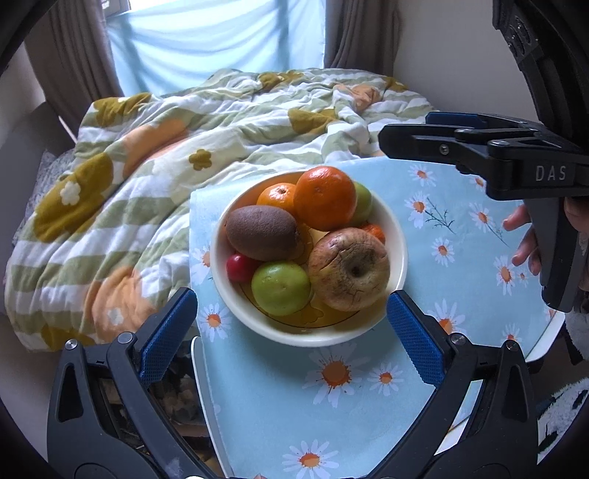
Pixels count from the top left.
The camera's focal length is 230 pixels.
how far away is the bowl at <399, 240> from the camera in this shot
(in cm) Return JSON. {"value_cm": 21.7}
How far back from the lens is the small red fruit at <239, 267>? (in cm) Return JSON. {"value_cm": 20.5}
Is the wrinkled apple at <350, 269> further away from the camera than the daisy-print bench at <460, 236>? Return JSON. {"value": false}
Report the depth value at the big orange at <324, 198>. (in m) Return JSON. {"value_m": 0.185}
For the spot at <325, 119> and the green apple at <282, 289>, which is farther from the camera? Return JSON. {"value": "spot at <325, 119>"}
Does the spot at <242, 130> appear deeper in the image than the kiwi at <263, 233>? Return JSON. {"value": true}
